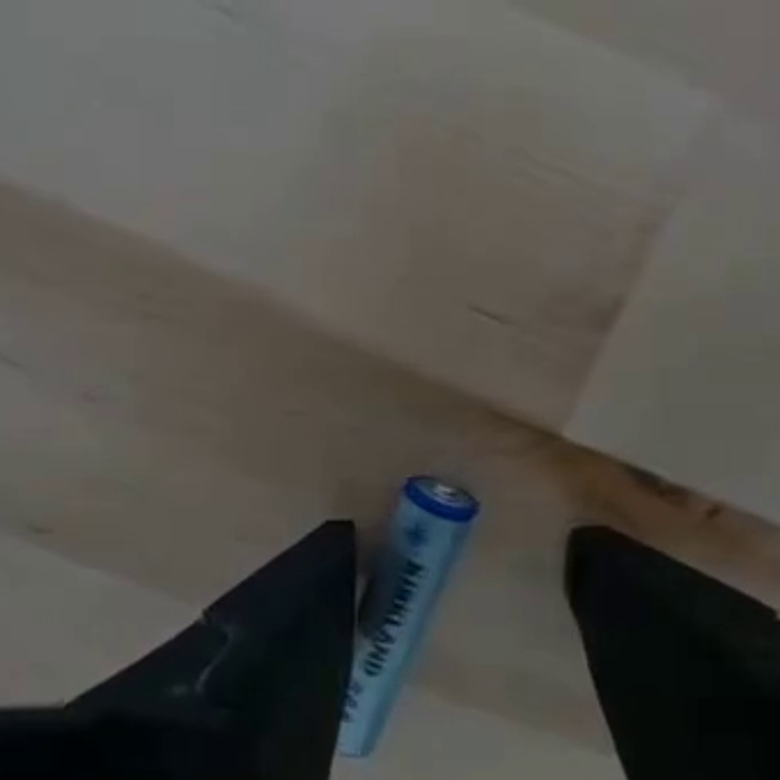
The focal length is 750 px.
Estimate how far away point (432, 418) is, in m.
0.096
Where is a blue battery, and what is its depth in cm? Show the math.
Pixel: (400, 602)
Opposite edges: (339, 752), (447, 482)
Size in pixels = √((447 − 339)² + (752 − 482)²) = 291 px
Real size ≈ 3.6 cm
Depth = focal length × real size ÷ size in pixels = 750 × 3.6 ÷ 291 = 9.3 cm
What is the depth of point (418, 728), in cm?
11.1
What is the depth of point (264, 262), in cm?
9.1
